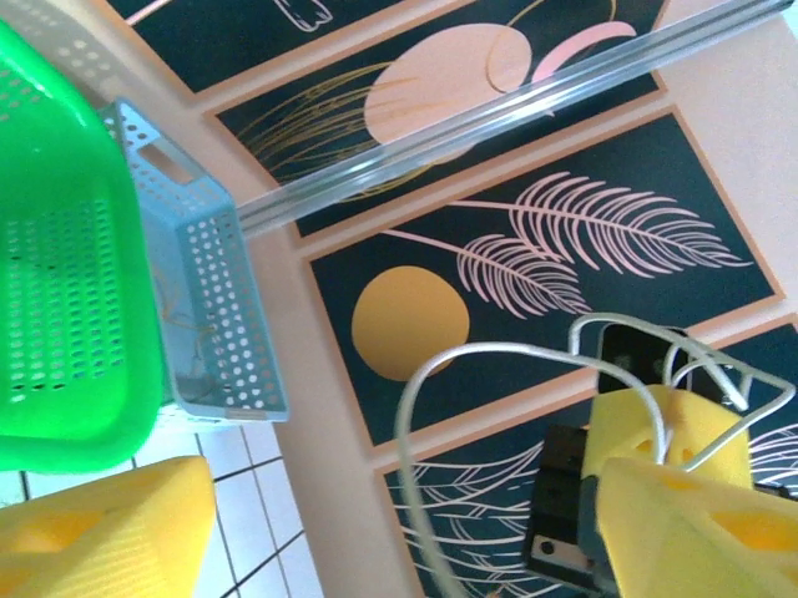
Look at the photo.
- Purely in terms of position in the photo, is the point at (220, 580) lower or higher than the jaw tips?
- Lower.
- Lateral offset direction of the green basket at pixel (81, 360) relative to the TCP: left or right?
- Left.
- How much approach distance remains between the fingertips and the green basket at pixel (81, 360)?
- Roughly 0.186 m.
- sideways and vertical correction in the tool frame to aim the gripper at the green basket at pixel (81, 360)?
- 0.198 m left / 0.096 m down.
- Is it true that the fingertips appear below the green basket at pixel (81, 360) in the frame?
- Yes.
